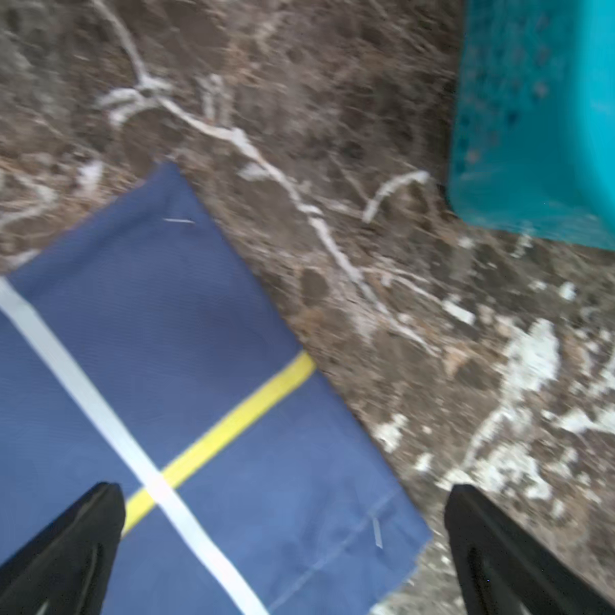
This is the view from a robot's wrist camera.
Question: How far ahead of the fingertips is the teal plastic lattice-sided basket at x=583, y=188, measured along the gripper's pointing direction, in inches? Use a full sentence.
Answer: Ignoring sideways offset, the teal plastic lattice-sided basket at x=583, y=188 is ahead of the fingertips along the approach axis by 0.8 inches.

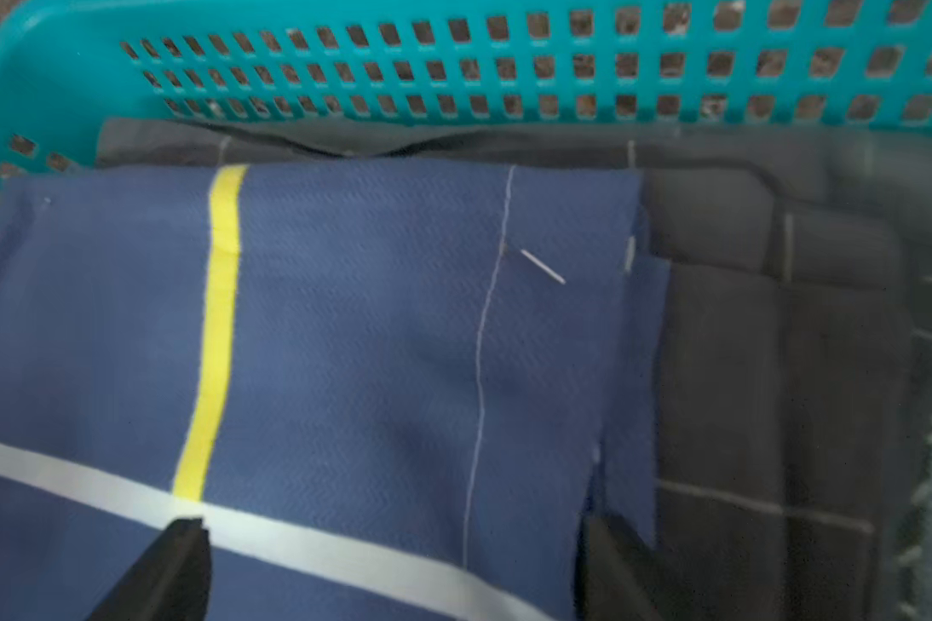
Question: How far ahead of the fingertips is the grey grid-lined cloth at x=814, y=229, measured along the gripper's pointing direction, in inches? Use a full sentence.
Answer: Ignoring sideways offset, the grey grid-lined cloth at x=814, y=229 is ahead of the fingertips along the approach axis by 2.1 inches.

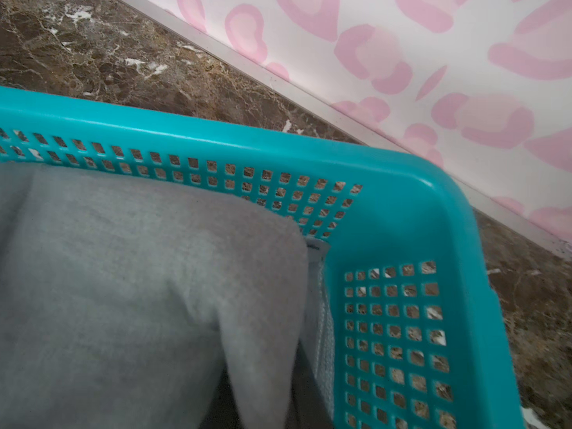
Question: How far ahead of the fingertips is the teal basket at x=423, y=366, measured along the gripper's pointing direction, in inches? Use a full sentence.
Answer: Ignoring sideways offset, the teal basket at x=423, y=366 is ahead of the fingertips along the approach axis by 0.9 inches.

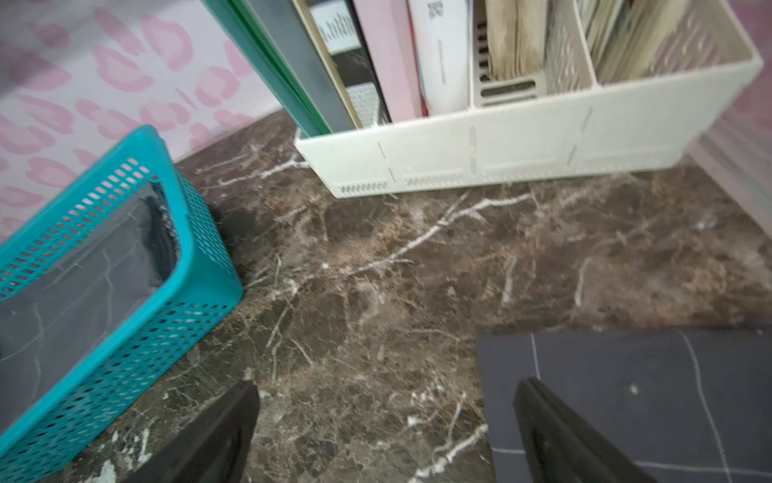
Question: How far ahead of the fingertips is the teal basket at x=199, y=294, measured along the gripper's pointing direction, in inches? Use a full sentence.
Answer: Ignoring sideways offset, the teal basket at x=199, y=294 is ahead of the fingertips along the approach axis by 5.8 inches.

